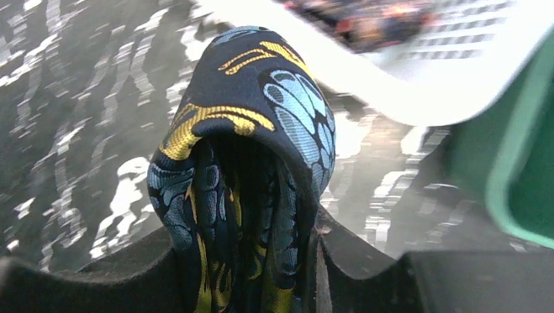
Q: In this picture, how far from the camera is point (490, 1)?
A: 207 millimetres.
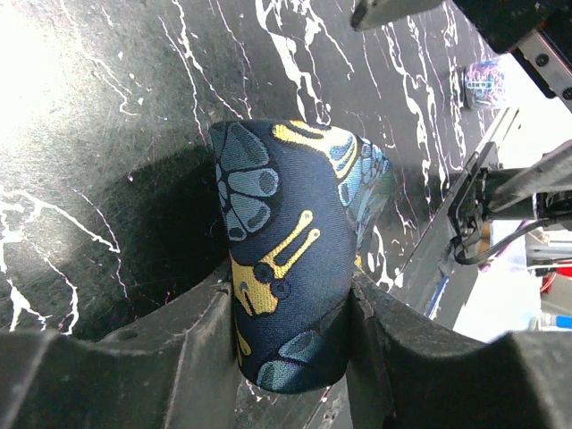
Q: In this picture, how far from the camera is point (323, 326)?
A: 101 millimetres.
